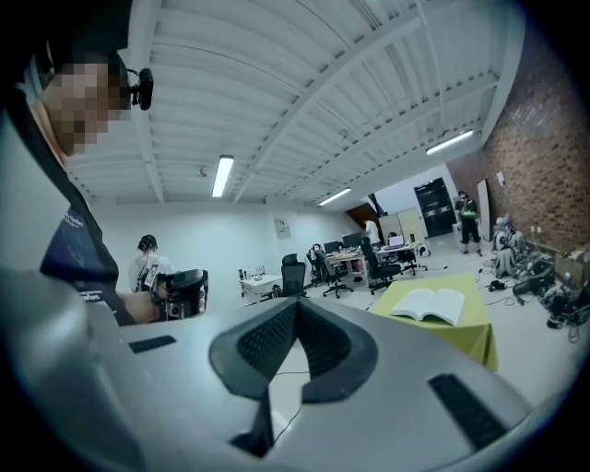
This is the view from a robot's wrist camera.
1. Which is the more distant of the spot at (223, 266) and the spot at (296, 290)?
the spot at (223, 266)
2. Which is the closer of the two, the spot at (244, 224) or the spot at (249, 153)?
the spot at (249, 153)
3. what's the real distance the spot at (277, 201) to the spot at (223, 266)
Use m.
2.45 m
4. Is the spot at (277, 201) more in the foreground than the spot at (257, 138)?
no
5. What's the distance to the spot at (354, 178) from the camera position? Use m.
4.09 m
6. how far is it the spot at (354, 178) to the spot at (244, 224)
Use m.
3.60 m
